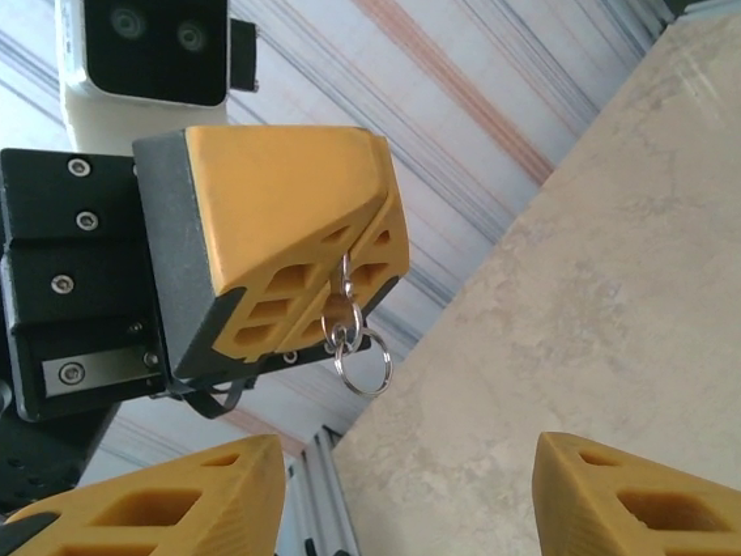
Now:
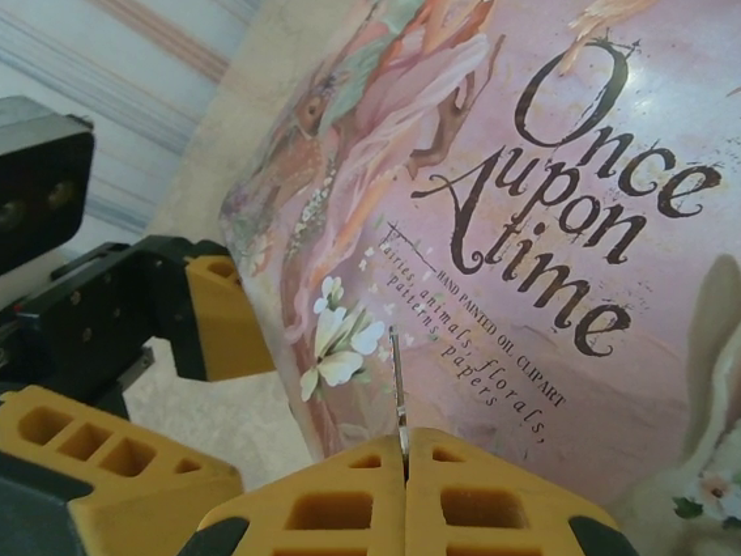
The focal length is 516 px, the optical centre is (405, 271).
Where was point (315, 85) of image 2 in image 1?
out of view
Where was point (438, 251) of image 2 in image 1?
out of view
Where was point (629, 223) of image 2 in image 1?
out of view
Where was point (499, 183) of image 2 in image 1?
out of view
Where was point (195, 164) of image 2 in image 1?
[521, 251]
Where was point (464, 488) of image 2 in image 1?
on the gripper
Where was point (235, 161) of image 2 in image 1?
[590, 262]
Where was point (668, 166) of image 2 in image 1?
out of view
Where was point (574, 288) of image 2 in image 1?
out of view
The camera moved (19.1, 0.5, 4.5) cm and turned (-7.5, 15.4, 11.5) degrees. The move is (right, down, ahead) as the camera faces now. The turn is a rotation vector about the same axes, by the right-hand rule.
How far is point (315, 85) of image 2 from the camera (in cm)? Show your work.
Same point in image 1: out of view, so can't triangulate
Depth by eye: about 20.7 cm
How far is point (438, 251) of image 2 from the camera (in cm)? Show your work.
Same point in image 1: out of view, so can't triangulate
Depth by eye: about 12.8 cm
